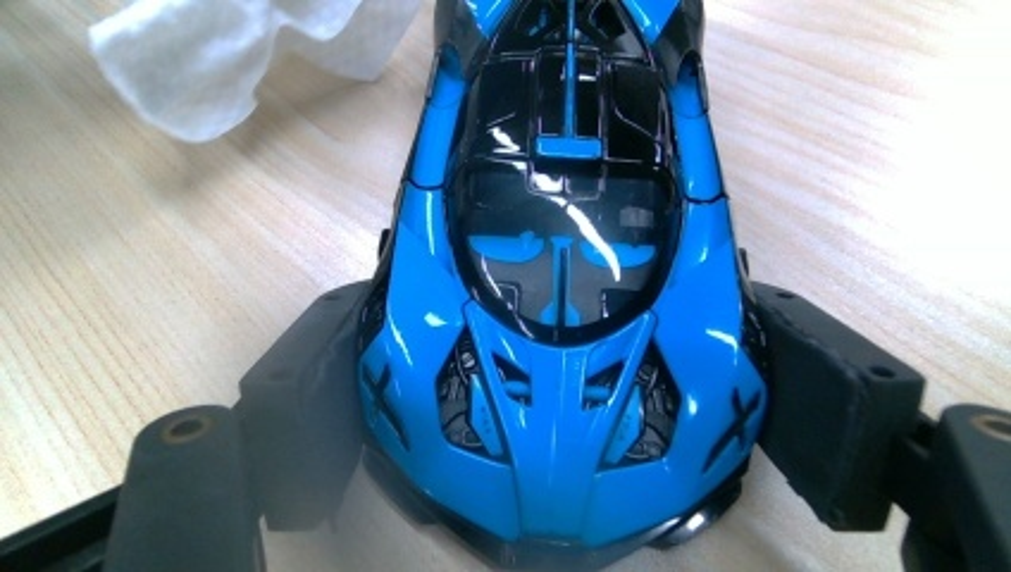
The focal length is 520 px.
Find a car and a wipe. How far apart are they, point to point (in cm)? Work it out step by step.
Car: at (563, 392), depth ~ 7.1 cm
Wipe: at (184, 53), depth ~ 10.8 cm
Gap in the image plane ~ 9.8 cm
Depth gap = 10.8 - 7.1 = 3.7 cm
Straight-line distance = sqrt(gap in the image plane**2 + depth gap**2) = sqrt(9.8**2 + 3.7**2) = 10.5 cm
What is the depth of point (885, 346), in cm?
10.8
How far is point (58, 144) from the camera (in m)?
0.14
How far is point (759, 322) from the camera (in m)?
0.08
